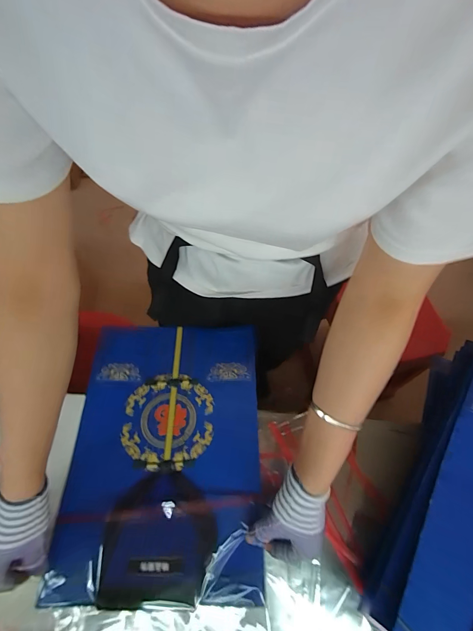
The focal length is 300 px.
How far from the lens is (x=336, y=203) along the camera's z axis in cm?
20.9

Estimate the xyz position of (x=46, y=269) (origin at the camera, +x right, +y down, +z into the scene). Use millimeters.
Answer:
(-181, -44, 284)

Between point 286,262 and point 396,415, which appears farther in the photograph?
point 396,415

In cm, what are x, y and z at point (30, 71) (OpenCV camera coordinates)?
(-11.5, -13.6, 16.7)

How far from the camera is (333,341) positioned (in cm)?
33.9

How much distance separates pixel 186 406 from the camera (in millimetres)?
493

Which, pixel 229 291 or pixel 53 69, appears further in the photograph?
pixel 229 291

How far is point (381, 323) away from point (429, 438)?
23.3 cm

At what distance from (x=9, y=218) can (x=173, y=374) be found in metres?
0.338

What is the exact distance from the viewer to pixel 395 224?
0.234 metres

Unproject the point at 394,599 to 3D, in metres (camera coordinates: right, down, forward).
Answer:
(0.167, 0.300, 0.315)

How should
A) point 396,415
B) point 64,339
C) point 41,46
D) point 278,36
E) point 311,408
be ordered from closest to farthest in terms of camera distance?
point 278,36 < point 41,46 < point 64,339 < point 311,408 < point 396,415

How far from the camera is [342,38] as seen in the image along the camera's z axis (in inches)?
5.39

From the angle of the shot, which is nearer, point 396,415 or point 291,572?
point 291,572

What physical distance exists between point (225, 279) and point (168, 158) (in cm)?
21.5

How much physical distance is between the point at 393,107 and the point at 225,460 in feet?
1.486

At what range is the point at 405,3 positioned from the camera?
4.90 inches

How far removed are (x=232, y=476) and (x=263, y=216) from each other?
379mm

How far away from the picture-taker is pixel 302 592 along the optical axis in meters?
0.391

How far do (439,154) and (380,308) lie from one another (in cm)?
15.7

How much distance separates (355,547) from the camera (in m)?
0.411

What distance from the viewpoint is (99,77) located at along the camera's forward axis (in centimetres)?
17.1

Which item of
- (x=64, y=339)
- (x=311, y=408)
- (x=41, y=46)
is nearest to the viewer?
(x=41, y=46)
